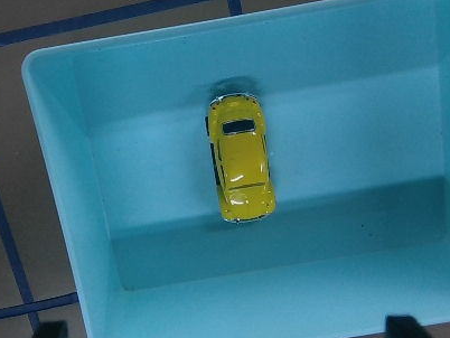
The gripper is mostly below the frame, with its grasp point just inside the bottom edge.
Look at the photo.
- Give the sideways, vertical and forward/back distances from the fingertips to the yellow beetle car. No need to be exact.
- Using the gripper's own axes, the move from the fingertips to the yellow beetle car is 3 cm to the right, 5 cm up and 26 cm forward.
